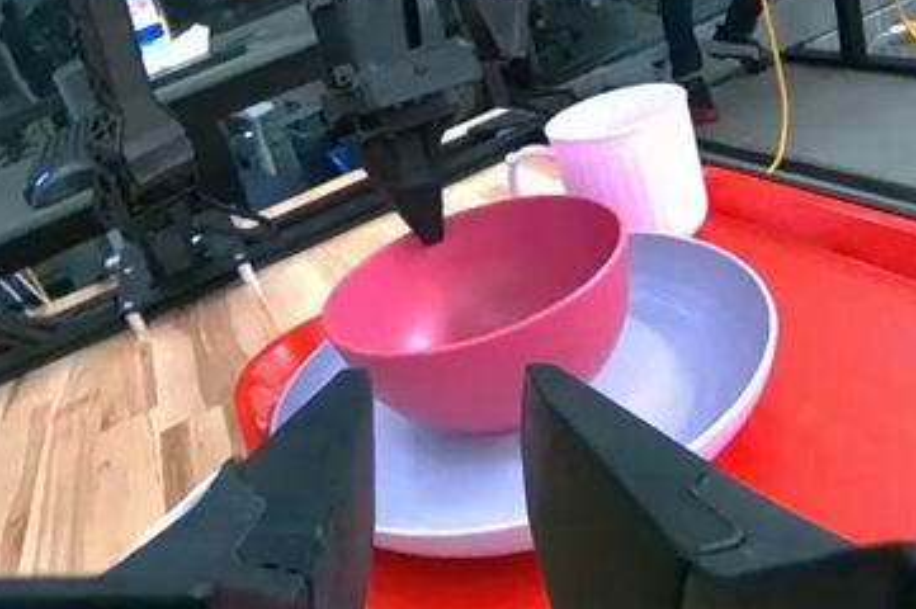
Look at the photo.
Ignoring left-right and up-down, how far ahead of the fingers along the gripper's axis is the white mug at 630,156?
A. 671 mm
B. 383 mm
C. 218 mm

B.

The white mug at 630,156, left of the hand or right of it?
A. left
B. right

B.

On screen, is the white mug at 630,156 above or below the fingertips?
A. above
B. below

A.

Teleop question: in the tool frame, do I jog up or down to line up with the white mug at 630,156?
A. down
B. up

A.

